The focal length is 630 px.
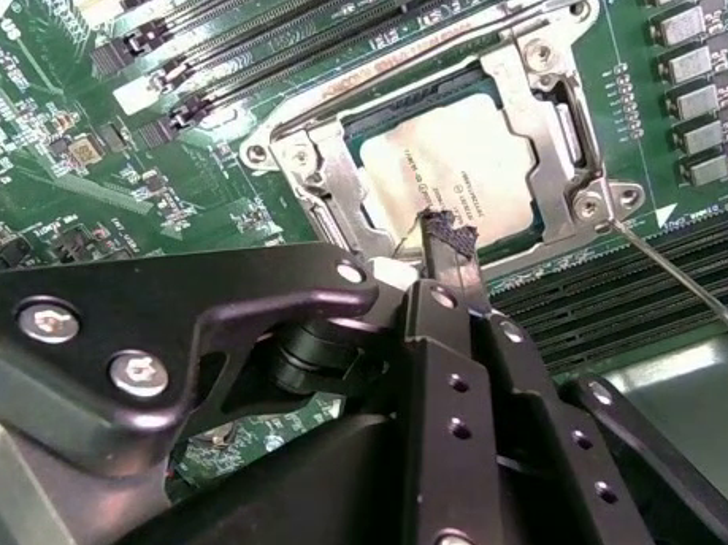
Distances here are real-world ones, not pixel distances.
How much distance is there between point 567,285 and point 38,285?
0.158 metres

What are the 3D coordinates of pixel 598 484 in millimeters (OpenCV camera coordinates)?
(32, 29, 83)

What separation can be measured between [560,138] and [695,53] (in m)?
0.038

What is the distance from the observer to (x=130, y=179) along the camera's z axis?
7.37 inches

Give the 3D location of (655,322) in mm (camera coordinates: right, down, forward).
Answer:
(97, 17, 203)

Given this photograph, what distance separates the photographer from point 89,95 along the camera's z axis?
0.175 m

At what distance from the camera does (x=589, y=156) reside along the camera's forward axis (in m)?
0.175

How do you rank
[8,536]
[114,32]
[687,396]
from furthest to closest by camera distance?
[687,396] > [114,32] > [8,536]

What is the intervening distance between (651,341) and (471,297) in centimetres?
10.5

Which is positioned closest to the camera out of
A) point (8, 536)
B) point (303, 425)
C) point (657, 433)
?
point (8, 536)

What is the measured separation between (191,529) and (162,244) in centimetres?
14.7

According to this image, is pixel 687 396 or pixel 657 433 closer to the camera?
pixel 657 433

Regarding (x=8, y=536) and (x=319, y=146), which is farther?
(x=319, y=146)

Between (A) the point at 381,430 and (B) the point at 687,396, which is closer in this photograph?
(A) the point at 381,430

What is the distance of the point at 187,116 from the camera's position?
0.165 m

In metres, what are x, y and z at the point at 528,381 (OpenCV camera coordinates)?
(0.028, 0.019, 0.107)

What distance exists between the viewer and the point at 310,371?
0.109 m

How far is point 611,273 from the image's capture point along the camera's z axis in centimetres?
19.3

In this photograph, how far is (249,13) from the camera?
160 millimetres

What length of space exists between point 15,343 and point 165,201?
0.127 metres

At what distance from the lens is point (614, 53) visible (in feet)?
0.535

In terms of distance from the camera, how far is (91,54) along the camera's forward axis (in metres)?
0.154

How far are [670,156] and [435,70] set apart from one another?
0.072 metres
